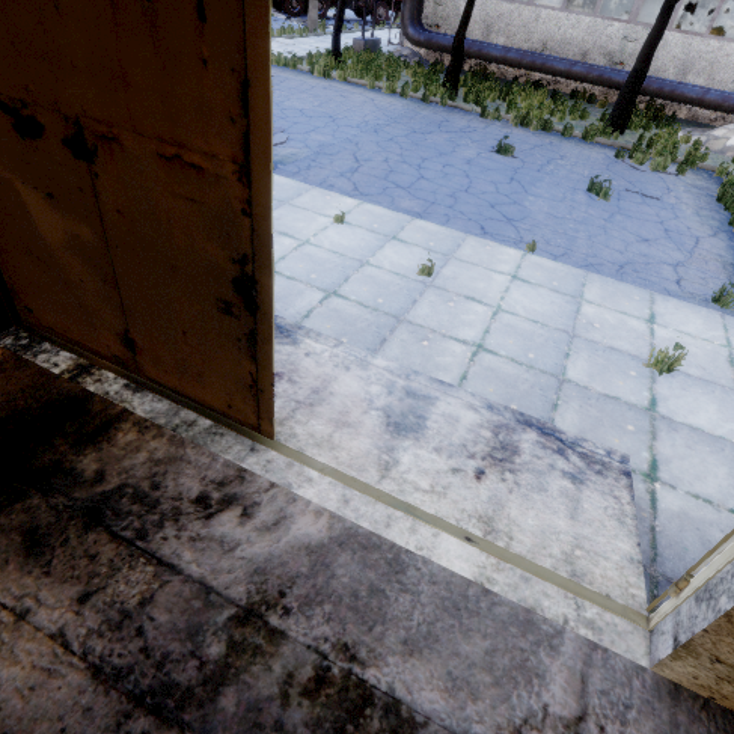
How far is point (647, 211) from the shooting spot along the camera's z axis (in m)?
10.0

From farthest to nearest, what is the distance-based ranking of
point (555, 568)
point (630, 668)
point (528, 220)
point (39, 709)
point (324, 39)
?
point (324, 39) → point (528, 220) → point (555, 568) → point (630, 668) → point (39, 709)

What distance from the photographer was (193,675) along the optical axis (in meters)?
2.61

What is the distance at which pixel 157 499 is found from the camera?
11.0 feet

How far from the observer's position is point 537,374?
5.46 m

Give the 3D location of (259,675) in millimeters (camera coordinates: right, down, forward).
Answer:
(-564, 1637, 2639)

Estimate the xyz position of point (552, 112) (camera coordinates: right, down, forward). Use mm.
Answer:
(6305, -8660, 15900)

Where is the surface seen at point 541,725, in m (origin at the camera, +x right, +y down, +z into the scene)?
(0.93, 1.90, 2.60)

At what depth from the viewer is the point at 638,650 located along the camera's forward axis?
2.93 m

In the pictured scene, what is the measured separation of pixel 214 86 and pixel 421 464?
294 centimetres

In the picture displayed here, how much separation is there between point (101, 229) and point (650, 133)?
60.6 feet

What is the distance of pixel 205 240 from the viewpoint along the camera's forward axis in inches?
114

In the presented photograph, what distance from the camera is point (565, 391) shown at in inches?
209

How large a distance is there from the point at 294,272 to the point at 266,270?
379 cm

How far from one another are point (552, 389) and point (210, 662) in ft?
13.6

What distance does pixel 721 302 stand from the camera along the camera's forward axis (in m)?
7.16

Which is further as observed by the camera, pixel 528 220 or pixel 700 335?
pixel 528 220

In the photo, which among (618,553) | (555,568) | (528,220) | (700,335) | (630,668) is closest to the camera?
(630,668)

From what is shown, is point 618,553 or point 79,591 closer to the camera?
point 79,591

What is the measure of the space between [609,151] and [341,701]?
15.2 meters

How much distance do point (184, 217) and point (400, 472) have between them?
2.37 metres

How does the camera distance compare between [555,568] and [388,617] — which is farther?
[555,568]

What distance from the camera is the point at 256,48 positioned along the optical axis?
2098 millimetres
